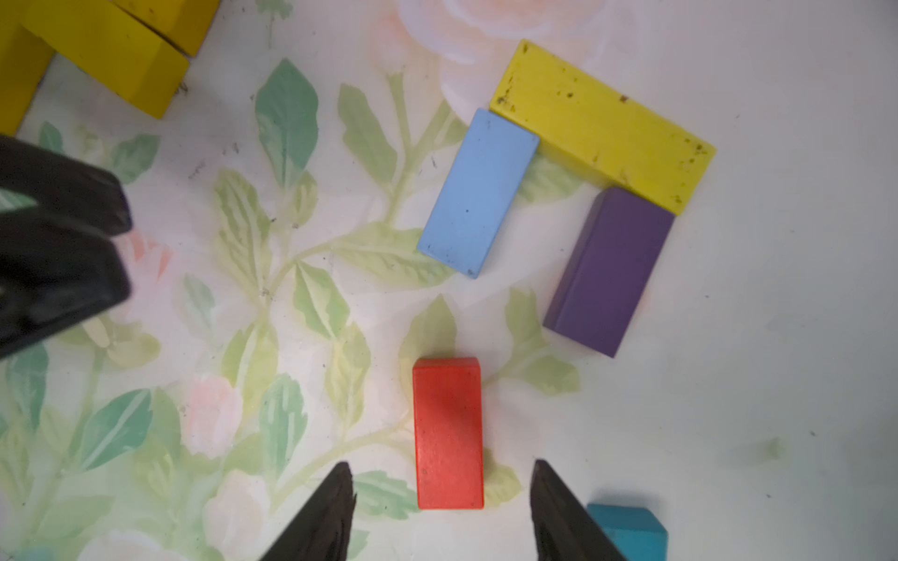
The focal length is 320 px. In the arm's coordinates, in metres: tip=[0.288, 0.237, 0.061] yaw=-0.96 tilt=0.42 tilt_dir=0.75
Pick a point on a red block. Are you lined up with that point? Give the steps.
Red block: pixel (450, 432)
Going straight down, the gripper lands at: (448, 416)
Offset right in the picture ~ 0.000 m
Offset up in the picture ~ -0.006 m
Picture right, in the arm's axes = (cos(yaw), sin(yaw)) = (cos(-0.96), sin(-0.96)) = (0.574, -0.819)
Picture up, in the arm's axes = (-sin(yaw), cos(yaw)) = (0.819, 0.574)
Move = offset right * picture right + offset up * picture up = 0.000 * (0.574, -0.819) + (-0.006) * (0.819, 0.574) = (-0.005, -0.003) m
Target = tip + move = (0.288, 0.237) + (-0.005, -0.003) = (0.283, 0.234) m
Length of the move = sqrt((-0.005)**2 + (-0.003)**2) = 0.006 m
Lined up (within 0.02 m)? 0.006 < 0.02, so yes
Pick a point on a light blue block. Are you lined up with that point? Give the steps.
Light blue block: pixel (477, 193)
Going straight down, the gripper lands at: (448, 416)
Offset right in the picture ~ 0.011 m
Offset up in the picture ~ 0.087 m
Picture right, in the arm's axes = (cos(yaw), sin(yaw)) = (cos(-0.96), sin(-0.96)) = (0.574, -0.819)
Picture up, in the arm's axes = (-sin(yaw), cos(yaw)) = (0.819, 0.574)
Move = offset right * picture right + offset up * picture up = 0.011 * (0.574, -0.819) + 0.087 * (0.819, 0.574) = (0.078, 0.041) m
Target = tip + move = (0.288, 0.237) + (0.078, 0.041) = (0.366, 0.278) m
Length of the move = sqrt(0.078**2 + 0.041**2) = 0.088 m
Lined up (within 0.02 m)? 0.088 >= 0.02, so no
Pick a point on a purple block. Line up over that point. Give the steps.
Purple block: pixel (610, 273)
Going straight down, the gripper lands at: (448, 416)
Offset right in the picture ~ 0.065 m
Offset up in the picture ~ 0.057 m
Picture right, in the arm's axes = (cos(yaw), sin(yaw)) = (cos(-0.96), sin(-0.96)) = (0.574, -0.819)
Picture up, in the arm's axes = (-sin(yaw), cos(yaw)) = (0.819, 0.574)
Move = offset right * picture right + offset up * picture up = 0.065 * (0.574, -0.819) + 0.057 * (0.819, 0.574) = (0.084, -0.021) m
Target = tip + move = (0.288, 0.237) + (0.084, -0.021) = (0.372, 0.216) m
Length of the move = sqrt(0.084**2 + (-0.021)**2) = 0.087 m
Already lined up (within 0.02 m)? 0.087 >= 0.02, so no
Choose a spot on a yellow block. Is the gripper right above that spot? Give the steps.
Yellow block: pixel (602, 125)
Going straight down, the gripper lands at: (448, 416)
Offset right in the picture ~ 0.060 m
Offset up in the picture ~ 0.112 m
Picture right, in the arm's axes = (cos(yaw), sin(yaw)) = (cos(-0.96), sin(-0.96)) = (0.574, -0.819)
Picture up, in the arm's axes = (-sin(yaw), cos(yaw)) = (0.819, 0.574)
Move = offset right * picture right + offset up * picture up = 0.060 * (0.574, -0.819) + 0.112 * (0.819, 0.574) = (0.126, 0.015) m
Target = tip + move = (0.288, 0.237) + (0.126, 0.015) = (0.414, 0.252) m
Length of the move = sqrt(0.126**2 + 0.015**2) = 0.127 m
Lined up (within 0.02 m)? 0.127 >= 0.02, so no
